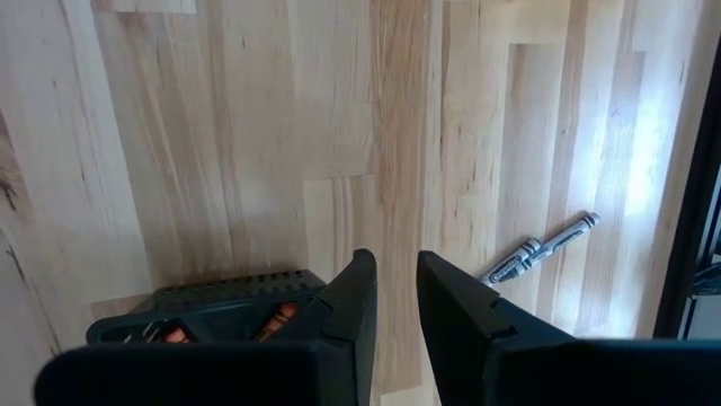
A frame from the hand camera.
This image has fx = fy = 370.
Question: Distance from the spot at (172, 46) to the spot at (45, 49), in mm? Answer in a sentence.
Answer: It comes to 52 millimeters.

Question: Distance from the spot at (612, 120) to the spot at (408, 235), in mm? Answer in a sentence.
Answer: It comes to 175 millimeters.

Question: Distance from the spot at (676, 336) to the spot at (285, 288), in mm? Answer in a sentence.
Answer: It comes to 371 millimeters.

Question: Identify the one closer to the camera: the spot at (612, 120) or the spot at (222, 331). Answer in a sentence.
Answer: It's the spot at (222, 331).

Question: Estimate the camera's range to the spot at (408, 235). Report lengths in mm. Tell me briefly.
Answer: Estimated at 243 millimeters.

